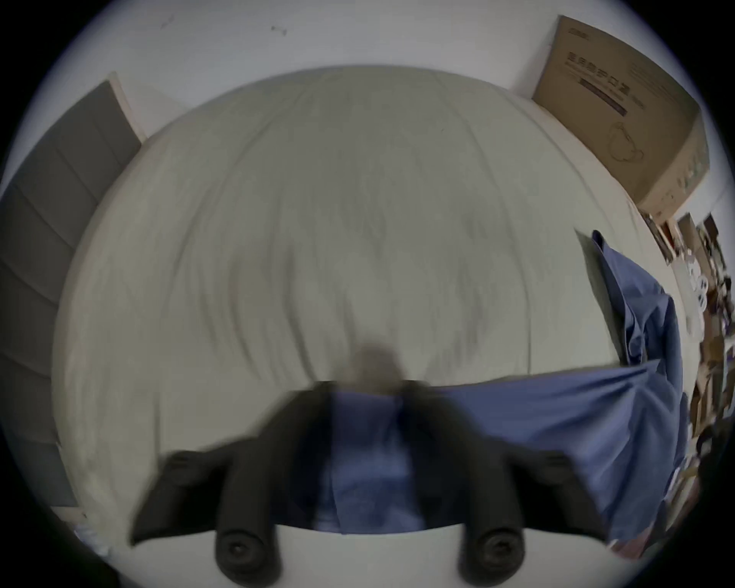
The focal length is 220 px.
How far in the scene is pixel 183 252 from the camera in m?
0.137

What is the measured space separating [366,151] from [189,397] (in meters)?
0.243

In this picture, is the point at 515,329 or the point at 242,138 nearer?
the point at 515,329

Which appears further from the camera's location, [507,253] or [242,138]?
[242,138]

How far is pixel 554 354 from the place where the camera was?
10.8 centimetres

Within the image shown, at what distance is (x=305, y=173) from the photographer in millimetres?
165

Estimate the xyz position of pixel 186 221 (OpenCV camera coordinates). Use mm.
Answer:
(-170, -69, 150)

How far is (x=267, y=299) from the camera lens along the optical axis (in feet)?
0.401

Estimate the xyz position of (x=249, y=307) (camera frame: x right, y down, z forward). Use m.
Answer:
(-0.072, 0.008, 0.120)

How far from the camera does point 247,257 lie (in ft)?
0.437

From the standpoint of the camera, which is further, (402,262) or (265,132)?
(265,132)

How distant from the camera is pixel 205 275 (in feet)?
0.421

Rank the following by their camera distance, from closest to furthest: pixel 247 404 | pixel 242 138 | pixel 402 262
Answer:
1. pixel 247 404
2. pixel 402 262
3. pixel 242 138

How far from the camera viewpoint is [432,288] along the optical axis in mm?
125

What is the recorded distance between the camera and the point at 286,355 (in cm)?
11.0

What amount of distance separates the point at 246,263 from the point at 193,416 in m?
0.108

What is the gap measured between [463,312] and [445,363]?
3.2 cm

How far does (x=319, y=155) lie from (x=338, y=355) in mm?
179

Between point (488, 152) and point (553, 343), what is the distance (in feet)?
0.702

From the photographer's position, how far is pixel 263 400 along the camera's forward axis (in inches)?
3.97

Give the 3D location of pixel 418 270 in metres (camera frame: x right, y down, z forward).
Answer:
(0.031, -0.015, 0.130)

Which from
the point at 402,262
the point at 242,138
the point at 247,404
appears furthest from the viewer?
the point at 242,138

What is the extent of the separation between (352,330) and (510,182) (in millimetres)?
208
